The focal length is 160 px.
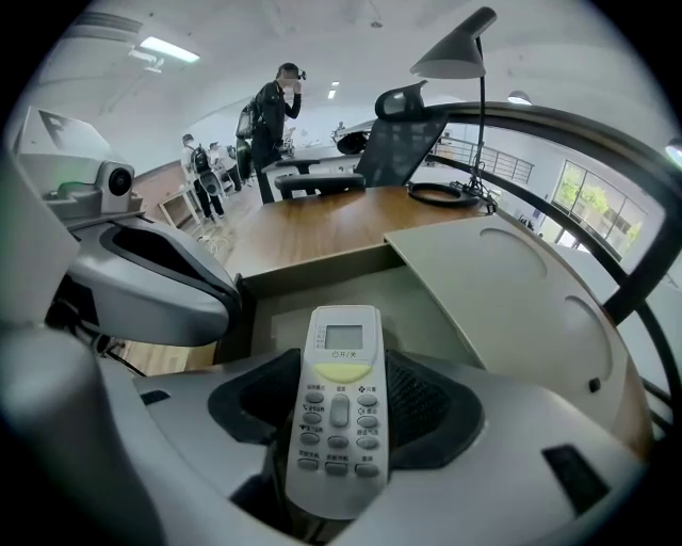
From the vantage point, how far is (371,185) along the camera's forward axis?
0.703m

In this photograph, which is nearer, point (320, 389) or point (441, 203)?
point (320, 389)

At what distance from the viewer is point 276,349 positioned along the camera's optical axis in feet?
0.389

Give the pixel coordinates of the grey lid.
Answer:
(501,288)

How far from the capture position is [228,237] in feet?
6.278

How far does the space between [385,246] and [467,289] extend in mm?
78

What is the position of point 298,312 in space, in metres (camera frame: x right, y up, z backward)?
(-0.040, -0.037, -0.142)

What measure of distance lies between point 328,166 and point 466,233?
1030 mm

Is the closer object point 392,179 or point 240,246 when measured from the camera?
point 240,246

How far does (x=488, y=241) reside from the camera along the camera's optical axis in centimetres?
12.6

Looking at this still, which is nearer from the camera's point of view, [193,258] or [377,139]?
[193,258]

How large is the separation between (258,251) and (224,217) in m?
3.243

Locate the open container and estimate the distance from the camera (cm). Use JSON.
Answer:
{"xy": [309, 273], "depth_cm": 14.7}

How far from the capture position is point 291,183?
32.9 centimetres

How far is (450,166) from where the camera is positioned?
0.493 meters

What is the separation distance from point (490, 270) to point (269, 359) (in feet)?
0.529

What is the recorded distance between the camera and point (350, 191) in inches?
14.92

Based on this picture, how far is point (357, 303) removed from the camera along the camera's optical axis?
0.472 ft

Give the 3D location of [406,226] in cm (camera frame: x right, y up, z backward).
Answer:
(9.8, 7.1, -23.5)
